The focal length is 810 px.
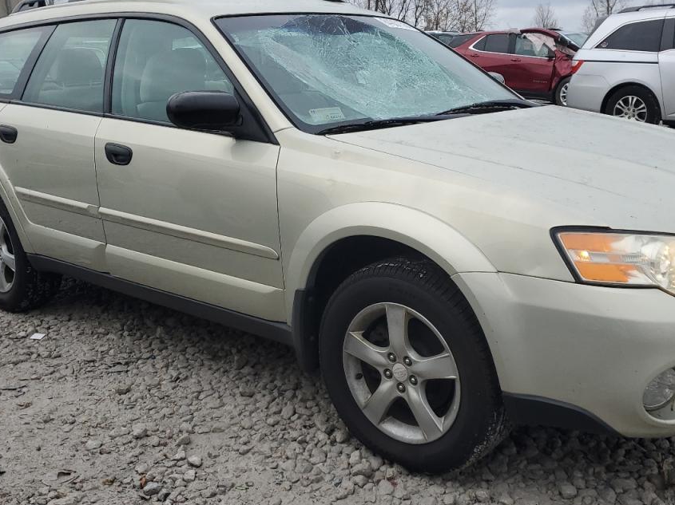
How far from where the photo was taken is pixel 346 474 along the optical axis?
2895 mm

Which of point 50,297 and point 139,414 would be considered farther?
point 50,297

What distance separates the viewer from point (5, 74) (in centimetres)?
455

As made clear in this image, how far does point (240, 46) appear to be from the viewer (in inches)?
130

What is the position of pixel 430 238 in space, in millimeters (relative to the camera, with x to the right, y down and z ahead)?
(291, -42, 2513)

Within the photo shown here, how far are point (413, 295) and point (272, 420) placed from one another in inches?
41.9

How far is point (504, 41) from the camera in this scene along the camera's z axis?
46.4 feet

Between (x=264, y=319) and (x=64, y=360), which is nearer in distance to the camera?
(x=264, y=319)

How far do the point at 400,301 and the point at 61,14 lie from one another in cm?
270

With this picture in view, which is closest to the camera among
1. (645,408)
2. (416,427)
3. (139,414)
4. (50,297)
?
(645,408)

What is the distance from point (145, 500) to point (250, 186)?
1.17 m

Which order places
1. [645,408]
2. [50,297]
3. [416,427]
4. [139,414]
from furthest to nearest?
[50,297] → [139,414] → [416,427] → [645,408]

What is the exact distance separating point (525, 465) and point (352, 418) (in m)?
0.64

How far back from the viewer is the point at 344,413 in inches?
116

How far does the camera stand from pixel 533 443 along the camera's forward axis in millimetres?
2991

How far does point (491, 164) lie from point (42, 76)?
8.69 feet

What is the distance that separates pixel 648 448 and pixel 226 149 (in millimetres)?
1944

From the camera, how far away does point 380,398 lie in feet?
9.21

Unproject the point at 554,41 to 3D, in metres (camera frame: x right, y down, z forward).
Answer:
(3.73, -3.62, 13.78)

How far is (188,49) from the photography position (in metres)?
3.45

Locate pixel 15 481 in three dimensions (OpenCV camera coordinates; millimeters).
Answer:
(-1152, 823, 2986)

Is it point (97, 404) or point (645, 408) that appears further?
point (97, 404)

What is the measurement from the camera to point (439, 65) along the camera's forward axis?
12.6 ft
